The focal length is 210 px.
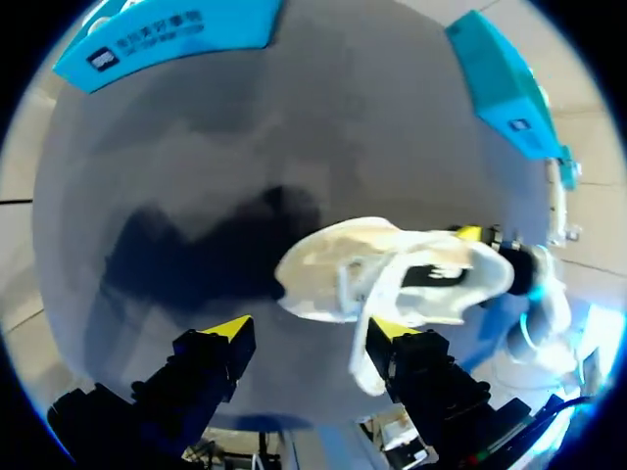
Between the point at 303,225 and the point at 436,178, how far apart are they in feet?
0.690

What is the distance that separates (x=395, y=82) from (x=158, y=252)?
15.85 inches

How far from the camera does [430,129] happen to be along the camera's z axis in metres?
0.247

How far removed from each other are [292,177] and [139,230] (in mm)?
204

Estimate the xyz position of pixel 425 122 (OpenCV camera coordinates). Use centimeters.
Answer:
(17.3, -17.9, 24.4)

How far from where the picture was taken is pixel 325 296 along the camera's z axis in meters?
0.173

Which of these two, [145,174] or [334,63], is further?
[334,63]

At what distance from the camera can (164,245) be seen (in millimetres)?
202

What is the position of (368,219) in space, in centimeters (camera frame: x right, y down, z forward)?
(6.7, -2.4, 23.7)

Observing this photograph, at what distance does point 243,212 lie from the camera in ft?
0.712

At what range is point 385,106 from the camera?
23.0 centimetres

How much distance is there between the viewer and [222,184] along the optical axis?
0.208 meters

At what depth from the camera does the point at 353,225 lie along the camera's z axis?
224 mm

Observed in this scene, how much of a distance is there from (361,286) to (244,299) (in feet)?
0.460

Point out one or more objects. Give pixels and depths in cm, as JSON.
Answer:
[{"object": "shoe", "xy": [393, 269], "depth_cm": 16.1}]

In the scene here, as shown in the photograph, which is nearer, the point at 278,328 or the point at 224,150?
the point at 224,150

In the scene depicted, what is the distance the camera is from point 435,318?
0.578 feet
